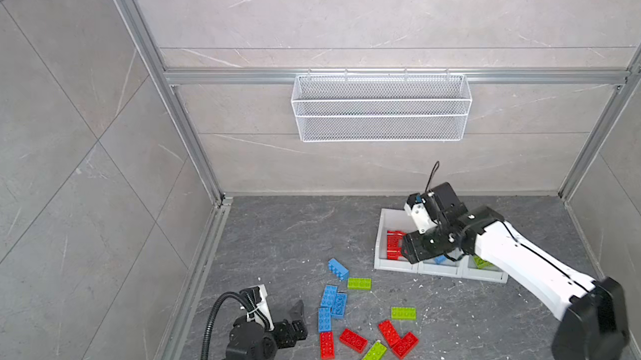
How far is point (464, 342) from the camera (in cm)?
90.7
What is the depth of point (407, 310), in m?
0.956
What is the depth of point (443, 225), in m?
0.724
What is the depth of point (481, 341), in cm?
91.1
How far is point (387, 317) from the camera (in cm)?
95.2
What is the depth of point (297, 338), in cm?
75.6
